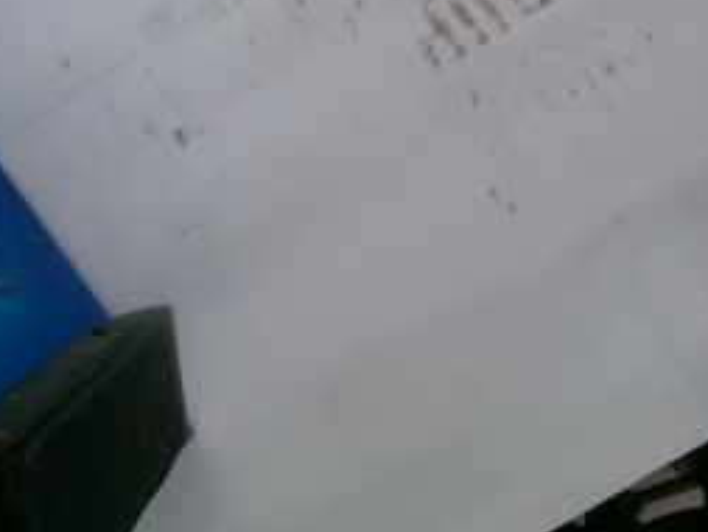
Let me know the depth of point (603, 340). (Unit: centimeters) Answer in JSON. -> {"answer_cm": 30.8}
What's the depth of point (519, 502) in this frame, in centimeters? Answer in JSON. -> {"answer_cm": 31.6}
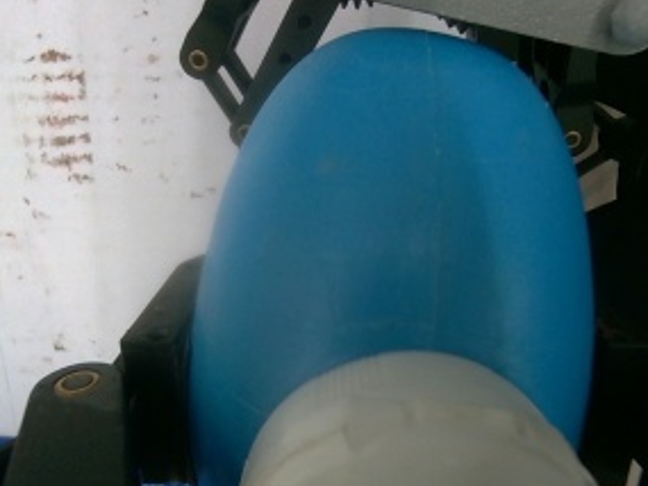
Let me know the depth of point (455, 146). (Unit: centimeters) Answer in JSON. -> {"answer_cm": 7.3}
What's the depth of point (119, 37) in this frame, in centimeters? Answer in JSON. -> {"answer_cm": 28.1}
